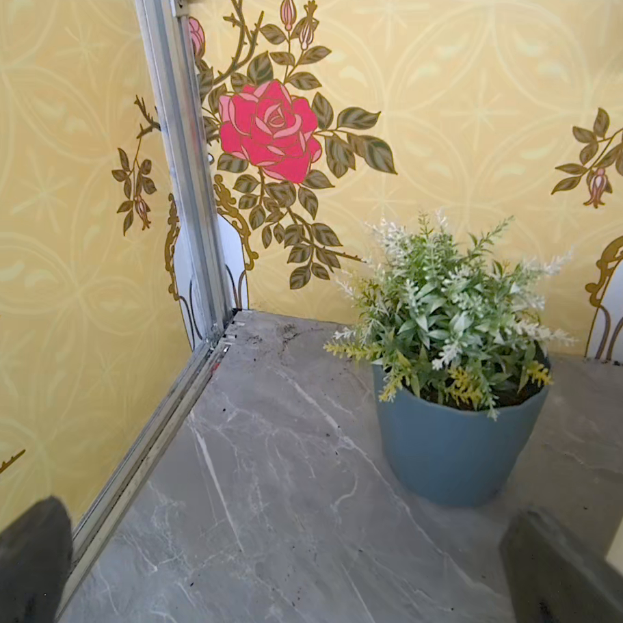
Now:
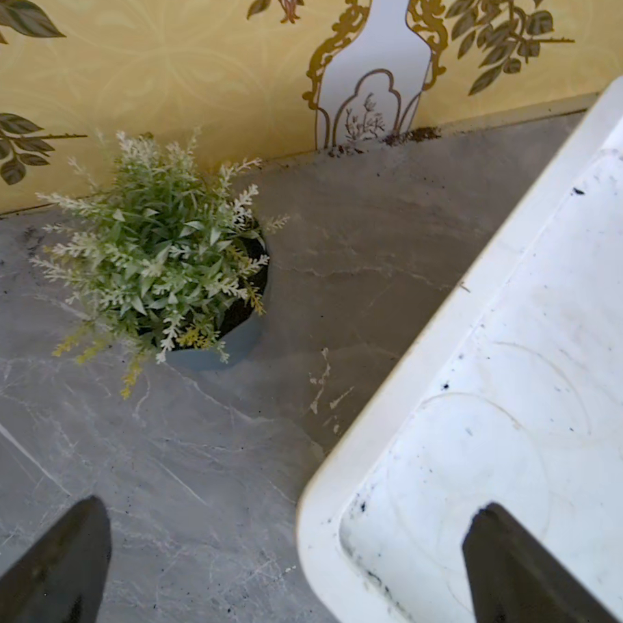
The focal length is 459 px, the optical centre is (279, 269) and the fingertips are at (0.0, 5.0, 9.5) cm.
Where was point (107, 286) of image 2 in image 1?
[396, 296]
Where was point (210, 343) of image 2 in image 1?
[482, 402]
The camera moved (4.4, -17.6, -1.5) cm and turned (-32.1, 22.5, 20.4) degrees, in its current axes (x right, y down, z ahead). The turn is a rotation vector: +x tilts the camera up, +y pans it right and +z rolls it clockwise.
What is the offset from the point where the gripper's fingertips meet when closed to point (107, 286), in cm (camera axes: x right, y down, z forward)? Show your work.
Same point in image 1: (396, 296)
Lens distortion: small
Corrected for the turn = (396, 296) rotated by (32.1, -22.5, -20.4) degrees = (166, 6)
Disparity in y = 6 - 286 = -280 px
Pixels from centre = 6 - 269 = -263 px
Depth = (focal length · move down - pixels from centre · move ahead) / disparity = (459 · (-17.6) - (-263) · (-1.5)) / (-280) = (-8078.4 - 394.5) / (-280) = -8472.9 / (-280) = 30.3 cm
Right of the camera = (x - centre x) · depth / focal length = (107 - 279) · 30.3 / 459 = -11.4 cm
Down from the camera = (y - centre y) · depth / focal length = (286 - 269) · 30.3 / 459 = 1.1 cm
From the fingertips = (right, down, depth) - fingertips = (-11.4, 1.1, 30.3) - (0.0, 5.0, 9.5) = (-11.4, -3.9, 20.8) cm
Between the fingers? no
